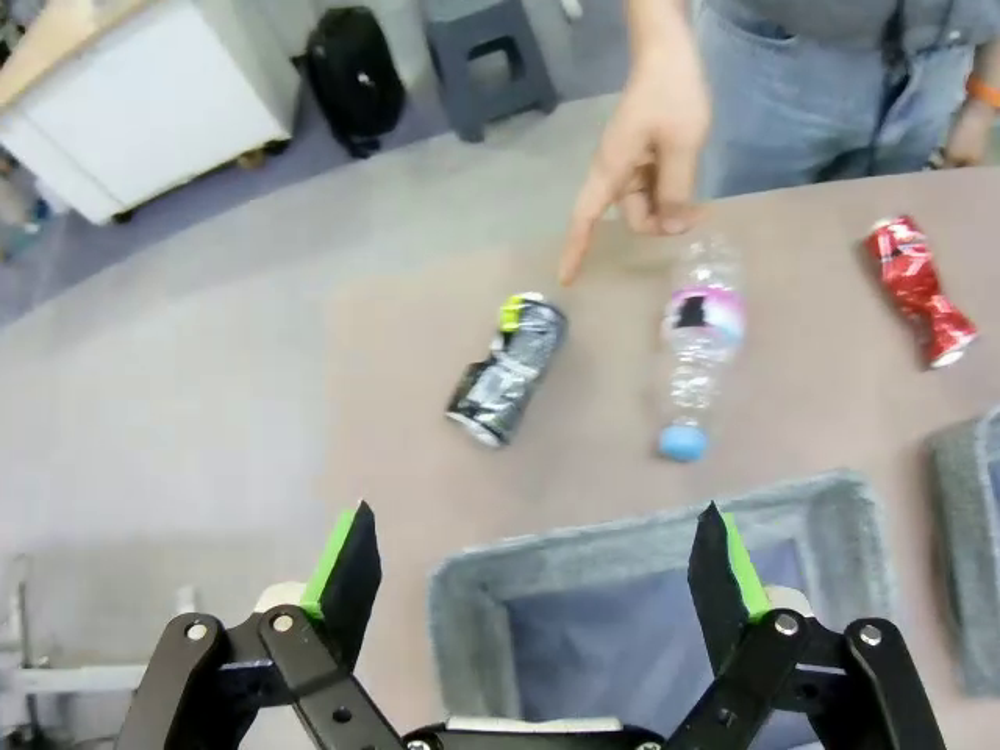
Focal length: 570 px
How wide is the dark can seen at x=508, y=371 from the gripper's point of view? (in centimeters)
4.3
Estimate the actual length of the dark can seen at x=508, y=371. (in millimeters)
112
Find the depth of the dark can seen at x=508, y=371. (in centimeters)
40.5
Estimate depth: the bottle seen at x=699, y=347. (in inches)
14.9
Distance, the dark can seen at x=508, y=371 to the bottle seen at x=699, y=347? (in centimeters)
13.6
